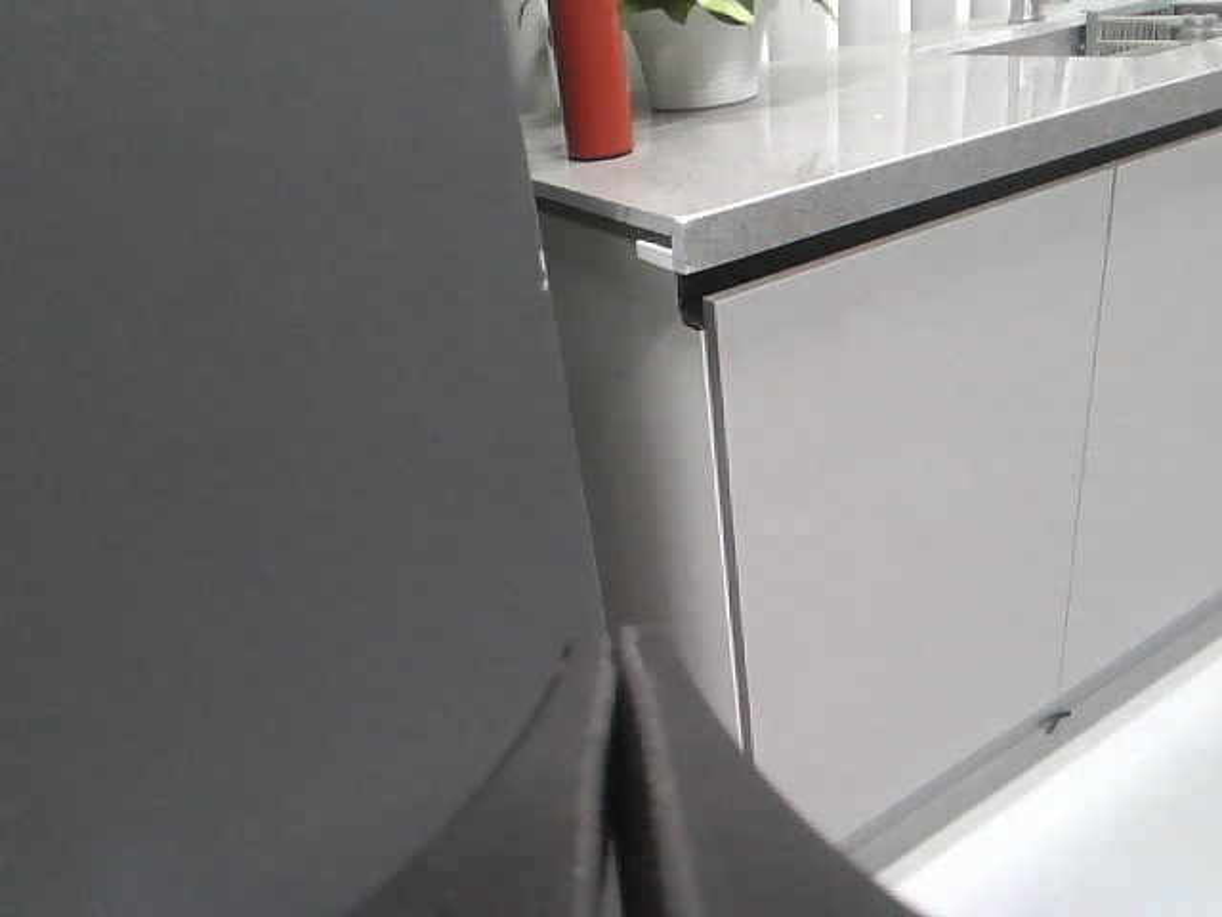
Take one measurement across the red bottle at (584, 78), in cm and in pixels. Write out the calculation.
True size ≈ 6.8 cm
Edge pixels: (560, 81), (625, 74)
Size in pixels = √((625 - 560)² + (81 - 74)²) = 65 px
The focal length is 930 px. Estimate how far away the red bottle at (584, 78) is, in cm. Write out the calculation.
Depth = focal length · true size / size in pixels = 930 · 6.8 / 65 = 97.3 cm
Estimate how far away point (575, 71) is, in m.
0.97
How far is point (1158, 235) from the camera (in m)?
1.04
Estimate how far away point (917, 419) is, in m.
0.94
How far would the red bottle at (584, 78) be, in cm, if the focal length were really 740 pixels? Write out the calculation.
Depth = focal length · true size / size in pixels = 740 · 6.8 / 65 = 77.4 cm
